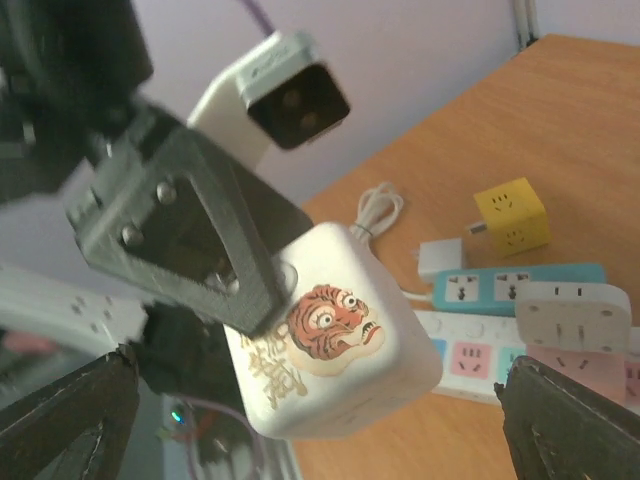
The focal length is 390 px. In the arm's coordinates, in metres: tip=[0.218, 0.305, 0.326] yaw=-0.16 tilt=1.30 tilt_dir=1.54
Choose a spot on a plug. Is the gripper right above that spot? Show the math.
Plug: at (576, 317)
Going straight down, the gripper lands at: (350, 408)
Error right in the image ≈ 0.099 m
Error up in the image ≈ 0.103 m
Image right, in the arm's axes = (cos(yaw), sin(yaw)) = (cos(-0.16), sin(-0.16)) = (0.987, -0.159)
Image up, in the arm's axes = (-sin(yaw), cos(yaw)) = (0.159, 0.987)
Move = error right × image right + error up × image up = 0.099 × (0.987, -0.159) + 0.103 × (0.159, 0.987) = (0.114, 0.086) m
Target = tip + move = (0.218, 0.305) + (0.114, 0.086) = (0.332, 0.391) m
Length of the move = √(0.114² + 0.086²) = 0.143 m
Lined up (within 0.02 m)? 0.143 ≥ 0.02, so no
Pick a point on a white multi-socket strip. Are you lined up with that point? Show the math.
White multi-socket strip: at (478, 345)
Going straight down, the gripper lands at: (350, 408)
Error right in the image ≈ 0.035 m
Error up in the image ≈ 0.156 m
Image right, in the arm's axes = (cos(yaw), sin(yaw)) = (cos(-0.16), sin(-0.16)) = (0.987, -0.159)
Image up, in the arm's axes = (-sin(yaw), cos(yaw)) = (0.159, 0.987)
Move = error right × image right + error up × image up = 0.035 × (0.987, -0.159) + 0.156 × (0.159, 0.987) = (0.059, 0.148) m
Target = tip + move = (0.218, 0.305) + (0.059, 0.148) = (0.277, 0.453) m
Length of the move = √(0.059² + 0.148²) = 0.159 m
Lined up (within 0.02 m)? 0.159 ≥ 0.02, so no
